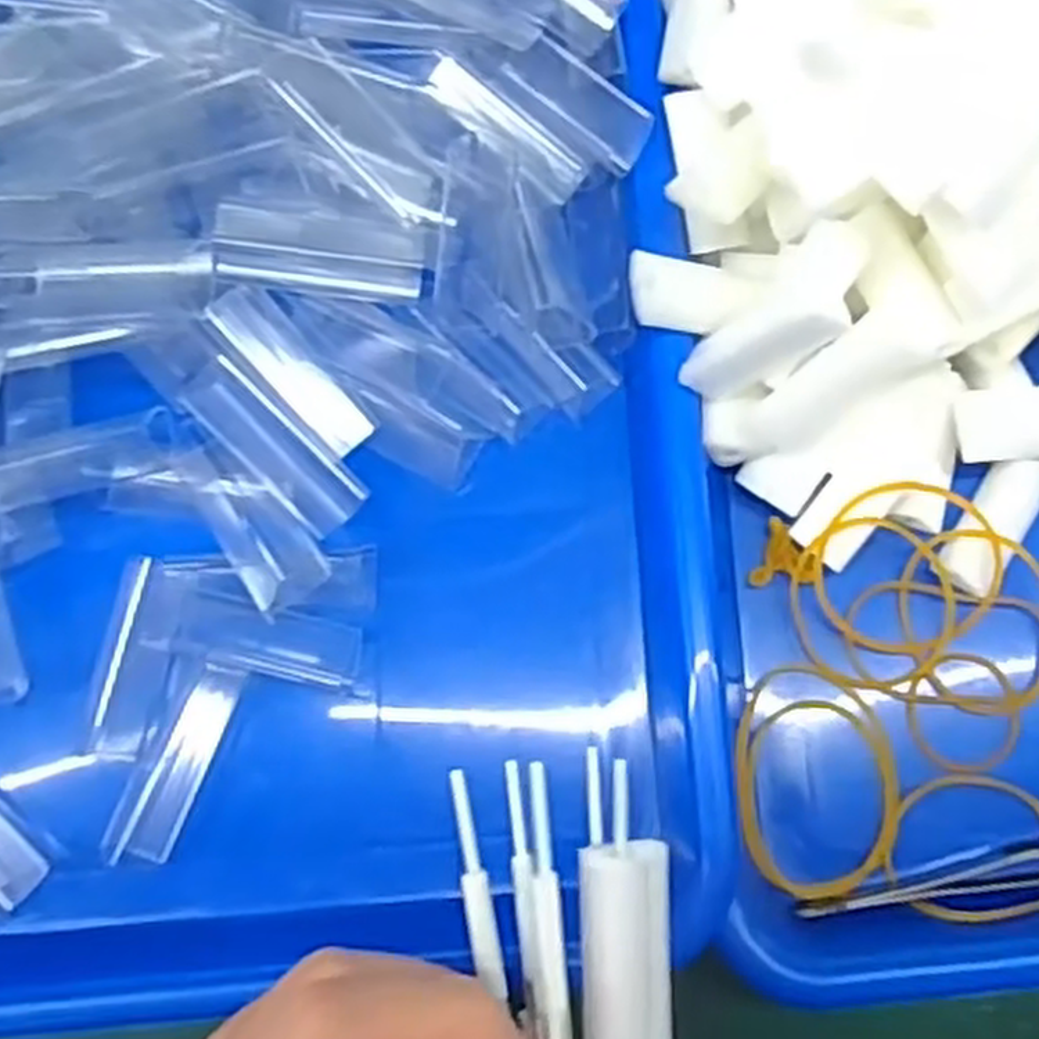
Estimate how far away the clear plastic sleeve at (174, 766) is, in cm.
29.7
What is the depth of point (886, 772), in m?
0.296
